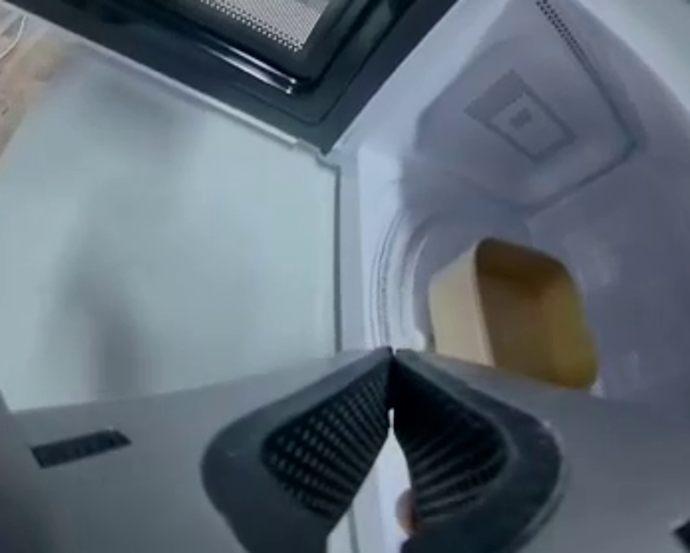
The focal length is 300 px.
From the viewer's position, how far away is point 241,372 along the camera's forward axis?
18.5 cm

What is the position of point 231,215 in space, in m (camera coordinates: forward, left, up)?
(0.209, 0.081, 0.040)

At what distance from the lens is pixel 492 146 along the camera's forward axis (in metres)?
0.255

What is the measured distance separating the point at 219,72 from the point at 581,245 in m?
0.408

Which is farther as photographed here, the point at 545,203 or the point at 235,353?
the point at 545,203

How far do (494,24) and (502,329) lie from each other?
0.221 metres

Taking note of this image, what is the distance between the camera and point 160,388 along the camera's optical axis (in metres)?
0.161

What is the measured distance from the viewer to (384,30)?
0.143 m

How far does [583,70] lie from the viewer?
0.461 feet

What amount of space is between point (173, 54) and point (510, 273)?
0.320m

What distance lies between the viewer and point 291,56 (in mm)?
180

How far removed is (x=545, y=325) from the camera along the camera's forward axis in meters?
0.242

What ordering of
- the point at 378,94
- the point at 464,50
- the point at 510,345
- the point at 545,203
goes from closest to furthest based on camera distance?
the point at 464,50 < the point at 378,94 < the point at 510,345 < the point at 545,203

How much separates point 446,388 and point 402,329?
0.101m

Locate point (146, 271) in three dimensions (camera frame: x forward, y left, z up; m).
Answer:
(0.172, 0.120, -0.002)

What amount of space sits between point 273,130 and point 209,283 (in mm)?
135

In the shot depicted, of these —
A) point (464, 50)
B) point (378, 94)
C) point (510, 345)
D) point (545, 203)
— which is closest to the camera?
point (464, 50)

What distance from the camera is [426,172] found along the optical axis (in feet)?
0.837

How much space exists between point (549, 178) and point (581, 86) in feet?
0.465

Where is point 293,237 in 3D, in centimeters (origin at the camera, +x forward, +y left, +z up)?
(22.9, 4.0, 2.8)

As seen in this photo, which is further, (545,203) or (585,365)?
(545,203)

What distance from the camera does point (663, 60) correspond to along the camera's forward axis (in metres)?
0.044
